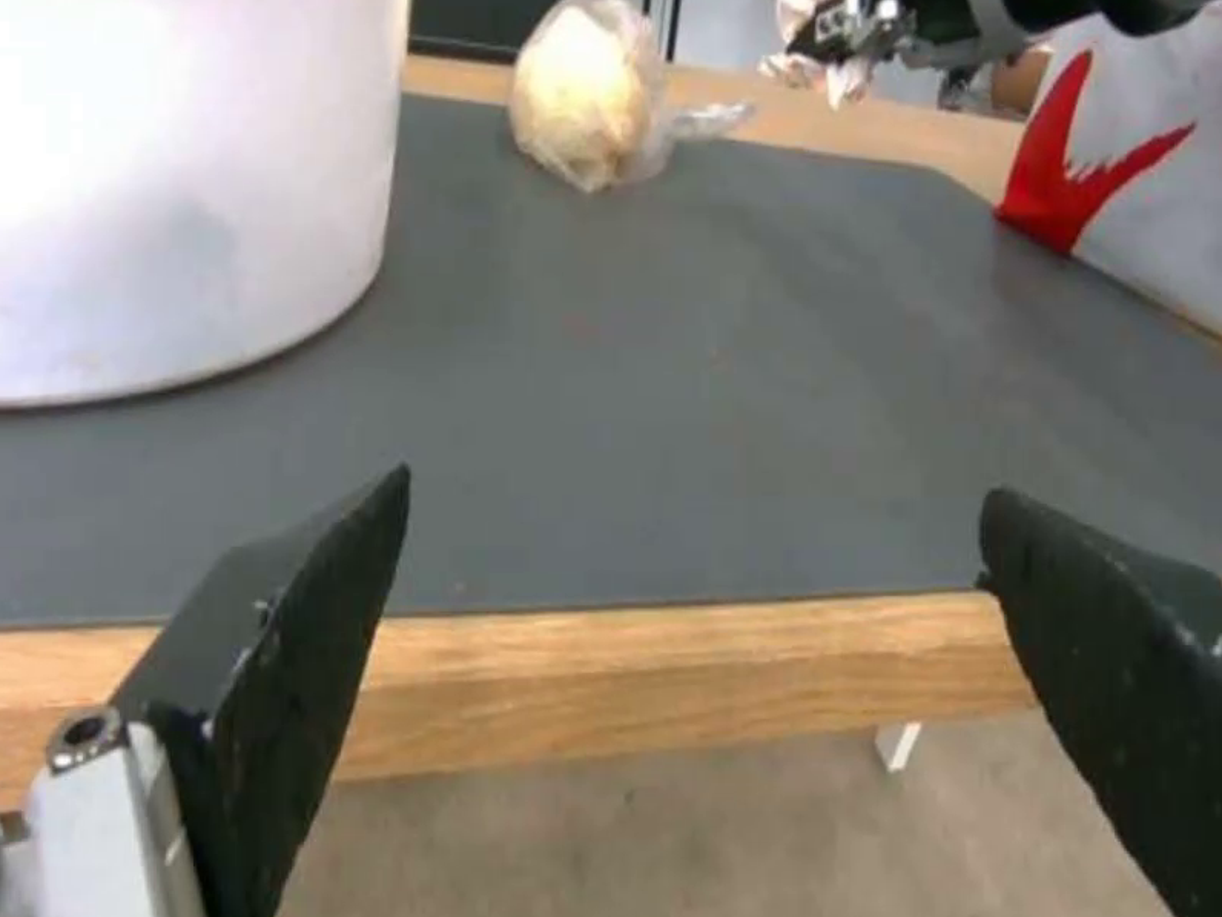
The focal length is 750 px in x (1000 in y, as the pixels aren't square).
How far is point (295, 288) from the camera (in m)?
0.221
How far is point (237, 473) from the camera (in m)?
0.190
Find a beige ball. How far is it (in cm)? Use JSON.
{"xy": [587, 74], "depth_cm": 38.9}
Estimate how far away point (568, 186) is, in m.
0.393
